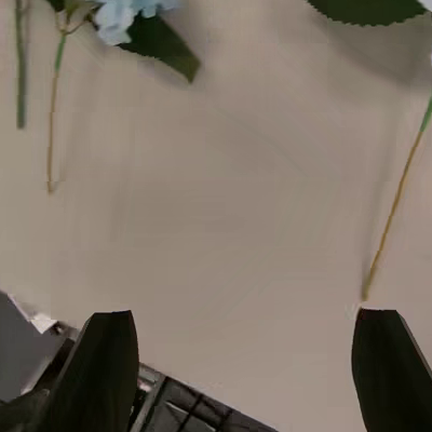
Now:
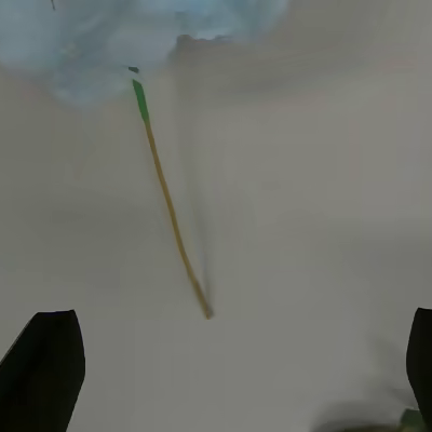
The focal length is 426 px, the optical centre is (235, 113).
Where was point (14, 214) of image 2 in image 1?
[246, 164]
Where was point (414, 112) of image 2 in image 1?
out of view
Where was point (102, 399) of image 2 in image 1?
[221, 343]
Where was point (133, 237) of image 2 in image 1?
[335, 214]
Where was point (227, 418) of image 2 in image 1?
[324, 398]
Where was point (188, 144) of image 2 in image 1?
[420, 159]
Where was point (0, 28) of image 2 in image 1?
out of view
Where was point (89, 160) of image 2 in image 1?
[334, 145]
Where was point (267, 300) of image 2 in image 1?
[417, 303]
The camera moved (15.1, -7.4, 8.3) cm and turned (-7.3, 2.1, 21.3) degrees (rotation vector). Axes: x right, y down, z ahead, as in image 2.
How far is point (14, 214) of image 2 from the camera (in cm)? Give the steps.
In image 1: (246, 164)
Lens distortion: small
Without the rotation = (246, 164) rotated by (7.3, -2.1, -21.3) degrees = (238, 106)
Parallax in x = 238 − 14 = 224 px
Pixels from centre = 238 − 235 = 3 px
Depth = (focal length × move right − pixels from centre × move ahead) ÷ parallax = (426 × 15.1 − 3 × 8.3) ÷ 224 = (6432.6 − 24.9) ÷ 224 = 6407.7 ÷ 224 = 28.6 cm
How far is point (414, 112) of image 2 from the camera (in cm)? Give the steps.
In image 1: out of view, so can't triangulate
Depth by eye ≈ 21.2 cm
